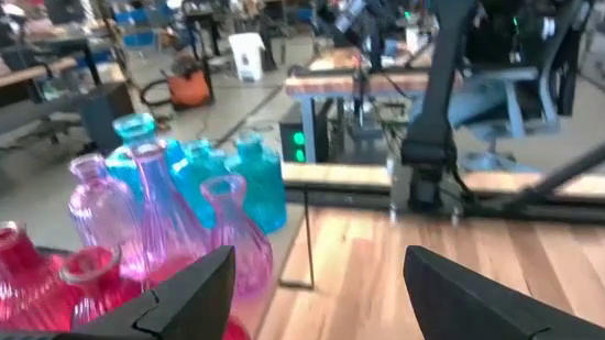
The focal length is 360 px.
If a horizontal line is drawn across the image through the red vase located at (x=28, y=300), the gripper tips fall above it.
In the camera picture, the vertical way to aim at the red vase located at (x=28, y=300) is down.
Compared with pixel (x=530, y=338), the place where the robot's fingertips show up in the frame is higher.
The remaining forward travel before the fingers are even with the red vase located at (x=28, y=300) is 9.8 cm.
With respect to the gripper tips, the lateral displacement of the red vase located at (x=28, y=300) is 18.5 cm left.
